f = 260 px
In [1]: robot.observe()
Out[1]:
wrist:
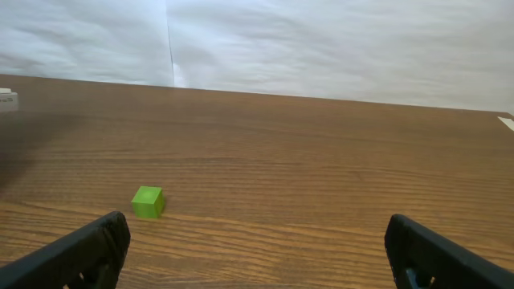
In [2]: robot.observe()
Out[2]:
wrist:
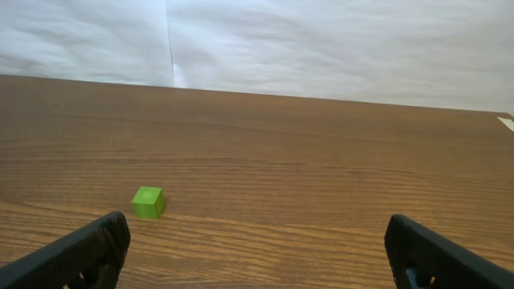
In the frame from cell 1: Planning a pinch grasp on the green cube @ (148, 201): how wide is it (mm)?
35 mm.

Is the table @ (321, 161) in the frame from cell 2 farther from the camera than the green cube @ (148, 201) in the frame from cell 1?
Yes.

